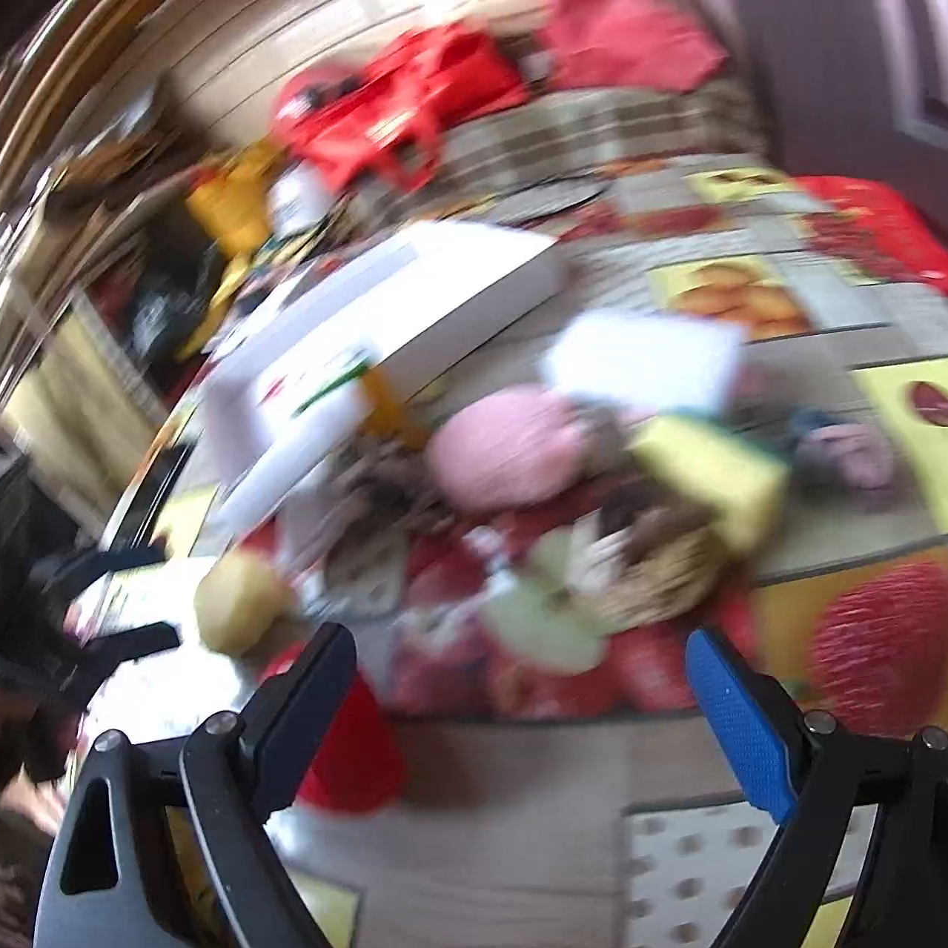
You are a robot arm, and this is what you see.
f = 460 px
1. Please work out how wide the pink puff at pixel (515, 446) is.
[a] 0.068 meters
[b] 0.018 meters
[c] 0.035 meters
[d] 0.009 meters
a
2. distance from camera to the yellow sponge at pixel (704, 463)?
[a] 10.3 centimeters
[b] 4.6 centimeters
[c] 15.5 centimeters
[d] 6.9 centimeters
c
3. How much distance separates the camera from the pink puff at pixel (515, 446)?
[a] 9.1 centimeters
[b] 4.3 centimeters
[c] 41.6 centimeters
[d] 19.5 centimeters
d
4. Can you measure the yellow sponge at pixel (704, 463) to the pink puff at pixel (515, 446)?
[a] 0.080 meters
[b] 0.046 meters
a
